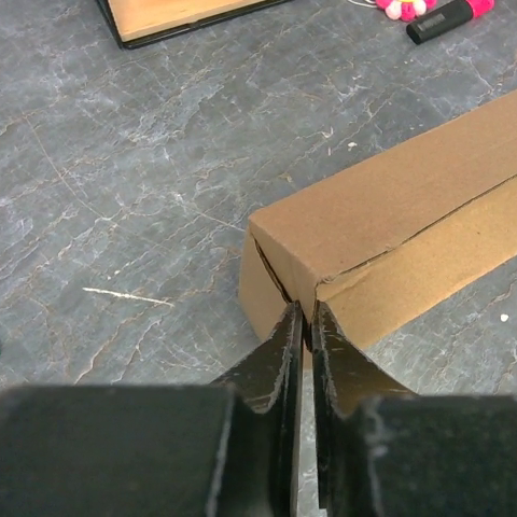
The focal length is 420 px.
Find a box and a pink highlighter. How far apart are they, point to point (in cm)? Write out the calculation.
Box: at (382, 239), depth ≈ 15.7 cm
Pink highlighter: at (439, 27), depth ≈ 43.0 cm
Difference in the image plane ≈ 25.3 cm
Depth difference = 43.0 − 15.7 = 27.3 cm
Total distance = √(difference in the image plane² + depth difference²) = √(25.3² + 27.3²) = 37.2 cm
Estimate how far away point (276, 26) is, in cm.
41.2
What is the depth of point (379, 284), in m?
0.165
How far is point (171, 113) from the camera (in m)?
0.367
